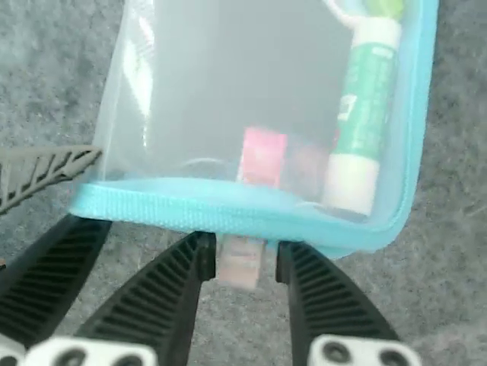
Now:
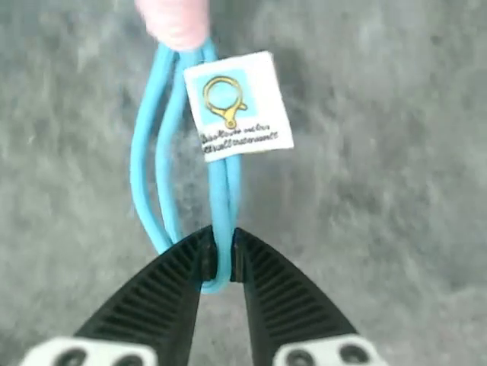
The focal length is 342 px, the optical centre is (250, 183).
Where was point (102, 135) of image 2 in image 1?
hidden
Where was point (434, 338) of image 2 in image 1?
out of view
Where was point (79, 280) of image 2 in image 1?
hidden
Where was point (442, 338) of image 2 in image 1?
out of view
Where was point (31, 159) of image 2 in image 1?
hidden
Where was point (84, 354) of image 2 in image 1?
on the gripper
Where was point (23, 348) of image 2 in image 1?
out of view
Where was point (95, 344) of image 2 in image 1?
on the gripper
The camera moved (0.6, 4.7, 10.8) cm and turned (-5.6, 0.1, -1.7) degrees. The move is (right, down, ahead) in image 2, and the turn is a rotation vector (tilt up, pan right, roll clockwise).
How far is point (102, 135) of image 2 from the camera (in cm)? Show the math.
Match in image 1: hidden, so can't triangulate
Depth by eye ≈ 12.7 cm
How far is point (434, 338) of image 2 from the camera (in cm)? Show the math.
Match in image 1: out of view, so can't triangulate
Depth by eye ≈ 16.5 cm
